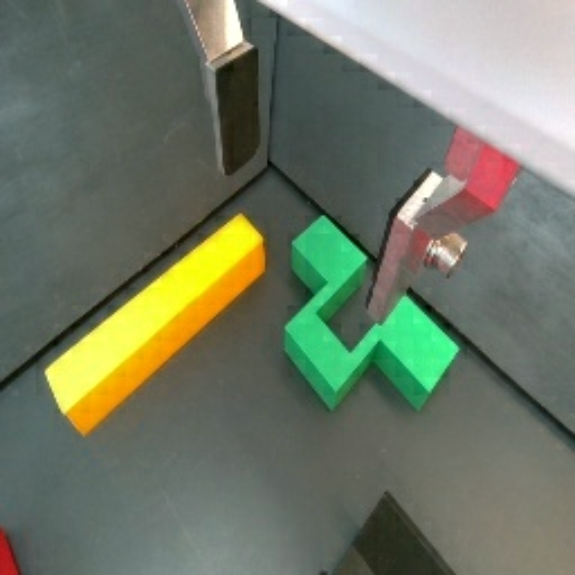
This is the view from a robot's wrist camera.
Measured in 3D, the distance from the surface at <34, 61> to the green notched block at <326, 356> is 29 centimetres.
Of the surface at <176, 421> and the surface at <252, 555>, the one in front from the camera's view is the surface at <252, 555>.
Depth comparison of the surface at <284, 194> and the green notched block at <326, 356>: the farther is the surface at <284, 194>.
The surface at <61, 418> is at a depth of 29 centimetres.
